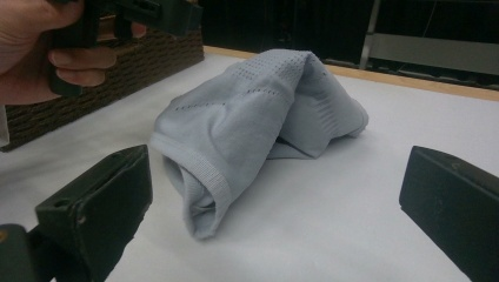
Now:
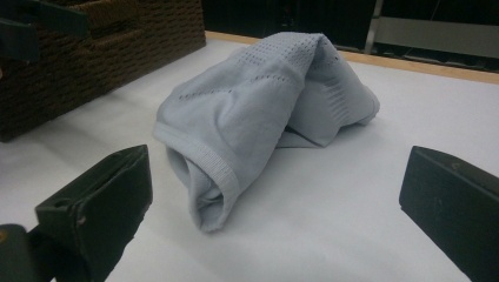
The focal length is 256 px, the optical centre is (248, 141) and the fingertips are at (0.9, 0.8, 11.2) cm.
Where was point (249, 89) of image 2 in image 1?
[241, 102]
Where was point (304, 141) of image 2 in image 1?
[295, 152]
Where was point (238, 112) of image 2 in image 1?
[230, 123]
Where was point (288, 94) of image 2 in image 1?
[279, 107]
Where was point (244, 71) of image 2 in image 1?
[237, 85]
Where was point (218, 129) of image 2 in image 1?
[211, 139]
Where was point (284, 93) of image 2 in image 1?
[274, 106]
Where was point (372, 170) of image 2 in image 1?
[362, 181]
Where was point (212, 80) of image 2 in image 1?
[207, 93]
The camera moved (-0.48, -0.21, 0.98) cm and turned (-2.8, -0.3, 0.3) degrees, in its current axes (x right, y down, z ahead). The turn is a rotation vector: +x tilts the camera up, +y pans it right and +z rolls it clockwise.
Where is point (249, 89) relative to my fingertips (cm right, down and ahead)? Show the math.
In image 1: (241, 102)
Lens distortion: small
Corrected for the turn = (241, 102) rotated by (2.8, 0.3, -0.3) degrees = (242, 89)
Shift in x = 242 − 249 = -7 px, too small to triangulate
Depth by eye ≈ 17.9 cm
Right of the camera = (x − centre x) × depth / focal length = (249 − 248) × 17.9 / 256 = 0.1 cm
Down from the camera = (y − centre y) × depth / focal length = (89 − 141) × 17.9 / 256 = -3.6 cm
Offset = (right, down, depth) − fingertips = (0.1, -3.6, 17.9) − (0.9, 0.8, 11.2) = (-0.8, -4.4, 6.7) cm
Would closing now pinch that exact spot? no
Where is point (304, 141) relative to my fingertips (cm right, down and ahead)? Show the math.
In image 1: (295, 152)
Lens distortion: small
Corrected for the turn = (295, 152) rotated by (2.8, 0.3, -0.3) degrees = (296, 139)
Shift in x = 296 − 304 = -8 px, too small to triangulate
Depth by eye ≈ 26.9 cm
Right of the camera = (x − centre x) × depth / focal length = (304 − 248) × 26.9 / 256 = 5.9 cm
Down from the camera = (y − centre y) × depth / focal length = (141 − 141) × 26.9 / 256 = 0.0 cm
Offset = (right, down, depth) − fingertips = (5.9, 0.0, 26.9) − (0.9, 0.8, 11.2) = (5.0, -0.8, 15.7) cm
Would closing now pinch that exact spot? no
